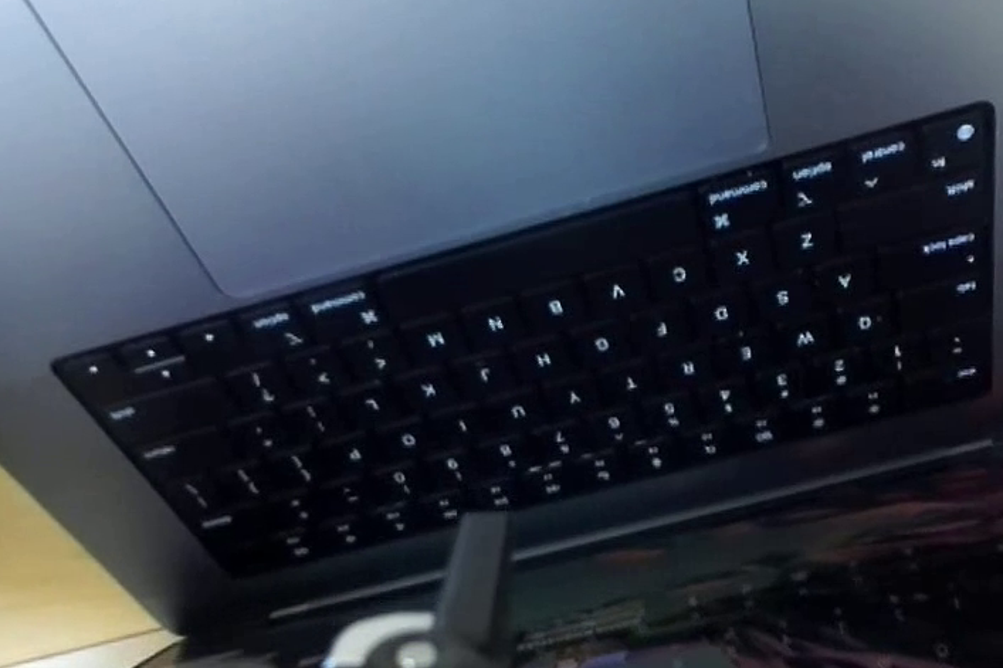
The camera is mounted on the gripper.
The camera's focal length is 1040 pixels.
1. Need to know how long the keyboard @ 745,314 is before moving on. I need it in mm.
Maybe 280 mm.
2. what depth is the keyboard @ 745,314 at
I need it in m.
Around 0.325 m.
